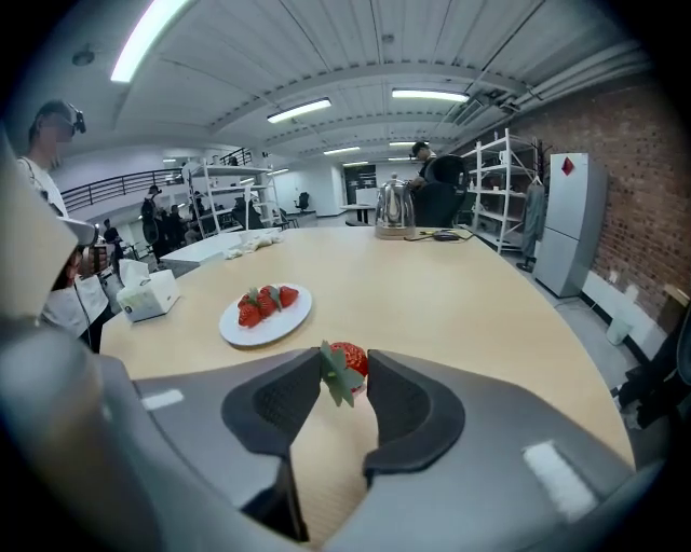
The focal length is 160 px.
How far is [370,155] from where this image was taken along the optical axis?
4650mm

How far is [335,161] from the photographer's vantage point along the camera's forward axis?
4.867 meters

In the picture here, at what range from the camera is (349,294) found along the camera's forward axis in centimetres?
28.1

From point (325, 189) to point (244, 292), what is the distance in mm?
5670

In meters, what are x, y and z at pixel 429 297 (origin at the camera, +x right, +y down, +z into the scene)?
(0.139, 0.044, 0.252)

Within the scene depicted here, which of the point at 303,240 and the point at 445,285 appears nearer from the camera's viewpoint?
the point at 445,285

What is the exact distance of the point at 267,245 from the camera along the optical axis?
0.650m

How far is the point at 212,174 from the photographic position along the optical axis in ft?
7.794

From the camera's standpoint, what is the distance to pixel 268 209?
12.936 ft

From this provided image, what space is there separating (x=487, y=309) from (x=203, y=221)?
4.029 m

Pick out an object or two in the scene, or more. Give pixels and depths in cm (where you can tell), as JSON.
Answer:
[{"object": "plate", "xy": [283, 317], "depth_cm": 22.8}, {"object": "red strawberry", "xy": [353, 358]}]

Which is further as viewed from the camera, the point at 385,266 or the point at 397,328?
the point at 385,266

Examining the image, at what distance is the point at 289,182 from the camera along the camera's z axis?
532.6 centimetres

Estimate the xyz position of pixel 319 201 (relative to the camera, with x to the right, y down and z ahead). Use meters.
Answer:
(-0.929, -2.438, 5.406)

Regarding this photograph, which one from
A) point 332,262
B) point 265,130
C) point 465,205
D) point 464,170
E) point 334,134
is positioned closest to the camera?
point 332,262

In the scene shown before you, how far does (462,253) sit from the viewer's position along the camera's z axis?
400mm

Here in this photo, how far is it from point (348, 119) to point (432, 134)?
2573 millimetres

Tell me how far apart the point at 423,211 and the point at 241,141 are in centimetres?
460.7
